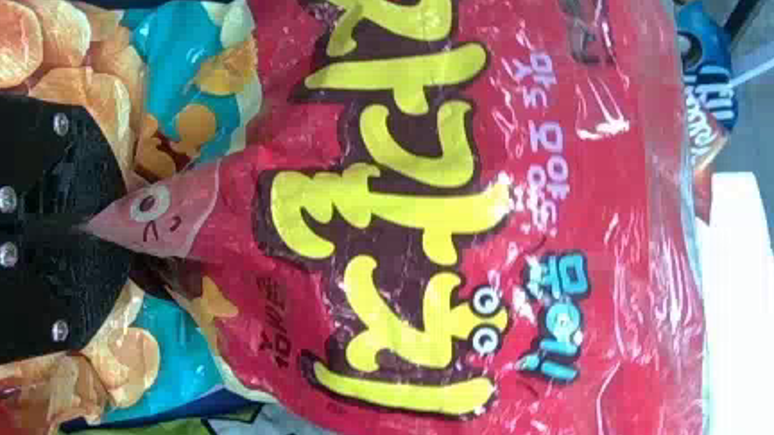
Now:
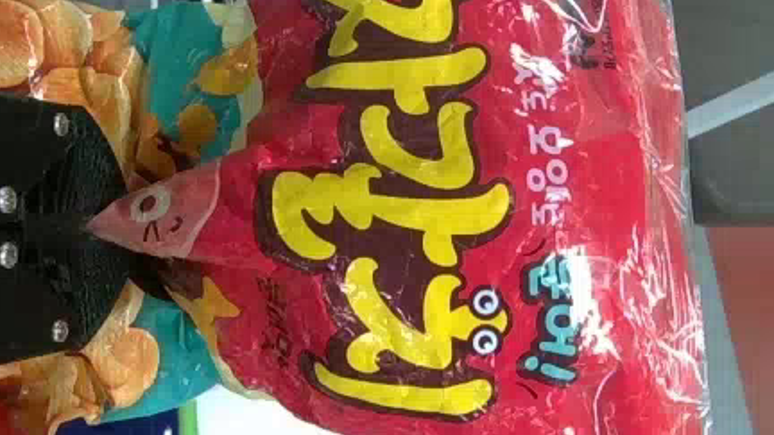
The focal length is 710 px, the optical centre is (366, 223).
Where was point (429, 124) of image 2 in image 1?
moved
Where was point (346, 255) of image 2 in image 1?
moved
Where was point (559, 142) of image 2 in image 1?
moved
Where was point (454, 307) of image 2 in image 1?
moved
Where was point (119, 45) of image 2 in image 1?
moved
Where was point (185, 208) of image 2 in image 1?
moved
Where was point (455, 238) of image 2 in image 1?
moved
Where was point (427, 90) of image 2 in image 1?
moved
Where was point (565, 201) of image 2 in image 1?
moved
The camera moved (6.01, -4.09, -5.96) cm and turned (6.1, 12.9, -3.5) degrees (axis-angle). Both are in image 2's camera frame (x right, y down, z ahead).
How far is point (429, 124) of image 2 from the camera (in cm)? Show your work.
Same point in image 1: it moved, so can't triangulate
Estimated depth ≈ 15.3 cm
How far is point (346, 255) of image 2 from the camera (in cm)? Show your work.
Same point in image 1: it moved, so can't triangulate
Estimated depth ≈ 14.9 cm
